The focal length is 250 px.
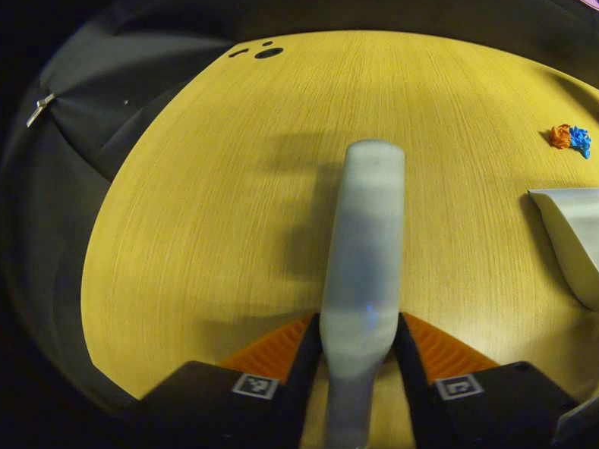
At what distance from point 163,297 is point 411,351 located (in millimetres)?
203

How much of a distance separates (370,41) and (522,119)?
31.0 cm

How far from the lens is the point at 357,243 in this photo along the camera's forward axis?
120 millimetres

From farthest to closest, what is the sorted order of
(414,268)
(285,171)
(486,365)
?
(285,171), (414,268), (486,365)

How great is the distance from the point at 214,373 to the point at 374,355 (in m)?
0.077

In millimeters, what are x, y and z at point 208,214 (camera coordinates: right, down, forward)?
(-84, -10, 212)

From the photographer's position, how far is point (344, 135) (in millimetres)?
212

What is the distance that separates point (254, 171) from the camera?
218 mm

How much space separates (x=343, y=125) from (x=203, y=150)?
16.0 centimetres

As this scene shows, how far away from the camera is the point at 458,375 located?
65mm

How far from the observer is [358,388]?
97 millimetres

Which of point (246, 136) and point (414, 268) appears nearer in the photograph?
point (414, 268)

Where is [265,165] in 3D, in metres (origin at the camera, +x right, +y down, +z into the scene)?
(-0.033, -0.061, 0.218)

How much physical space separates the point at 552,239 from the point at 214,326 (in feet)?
0.925

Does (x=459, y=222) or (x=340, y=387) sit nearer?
(x=340, y=387)

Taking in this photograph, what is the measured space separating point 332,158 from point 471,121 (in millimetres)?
157

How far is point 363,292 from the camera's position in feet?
0.368

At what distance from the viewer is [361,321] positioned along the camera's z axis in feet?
0.353

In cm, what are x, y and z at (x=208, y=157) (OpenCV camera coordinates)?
(-10.3, -8.0, 24.6)

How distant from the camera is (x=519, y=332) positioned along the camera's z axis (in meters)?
0.103

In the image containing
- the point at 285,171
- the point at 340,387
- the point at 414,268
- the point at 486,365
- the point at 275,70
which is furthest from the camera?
the point at 275,70

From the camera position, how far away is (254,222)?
19.5cm

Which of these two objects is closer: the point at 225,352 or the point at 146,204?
the point at 225,352
